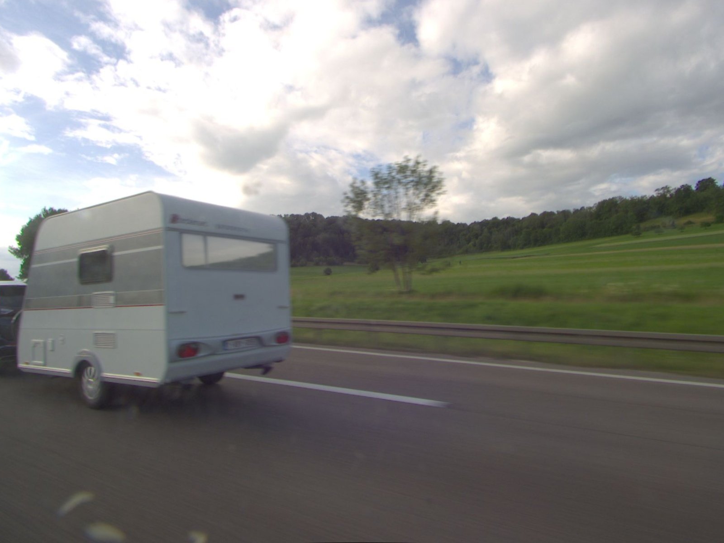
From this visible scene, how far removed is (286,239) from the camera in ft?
15.9

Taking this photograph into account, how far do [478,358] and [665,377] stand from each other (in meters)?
3.67

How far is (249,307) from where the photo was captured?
4.35m

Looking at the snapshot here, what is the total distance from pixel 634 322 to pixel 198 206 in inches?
564

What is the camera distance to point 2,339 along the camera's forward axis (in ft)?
23.2

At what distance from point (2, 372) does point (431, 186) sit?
25.6 meters

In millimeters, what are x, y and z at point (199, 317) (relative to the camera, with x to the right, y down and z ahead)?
(-1628, 441, 4422)

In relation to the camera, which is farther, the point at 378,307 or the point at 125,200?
the point at 378,307

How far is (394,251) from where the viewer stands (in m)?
32.0

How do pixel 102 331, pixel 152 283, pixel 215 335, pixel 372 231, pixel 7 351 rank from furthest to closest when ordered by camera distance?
pixel 372 231, pixel 7 351, pixel 102 331, pixel 152 283, pixel 215 335

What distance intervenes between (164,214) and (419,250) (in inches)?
1085

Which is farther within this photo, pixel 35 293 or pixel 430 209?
pixel 430 209

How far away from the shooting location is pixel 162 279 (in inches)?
184

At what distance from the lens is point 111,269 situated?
531 centimetres

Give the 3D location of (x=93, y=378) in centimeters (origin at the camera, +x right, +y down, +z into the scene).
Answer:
(-333, 127, 545)

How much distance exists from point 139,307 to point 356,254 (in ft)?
80.9

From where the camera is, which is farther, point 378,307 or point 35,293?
point 378,307

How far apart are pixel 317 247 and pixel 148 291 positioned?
196 centimetres

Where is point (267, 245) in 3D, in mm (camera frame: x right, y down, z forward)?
(-1010, -272, 4758)

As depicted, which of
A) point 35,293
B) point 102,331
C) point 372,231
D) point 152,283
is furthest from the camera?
point 372,231

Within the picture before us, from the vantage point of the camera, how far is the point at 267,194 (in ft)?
15.7

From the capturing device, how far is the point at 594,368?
9057 mm

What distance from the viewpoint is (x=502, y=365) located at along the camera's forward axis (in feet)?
30.1
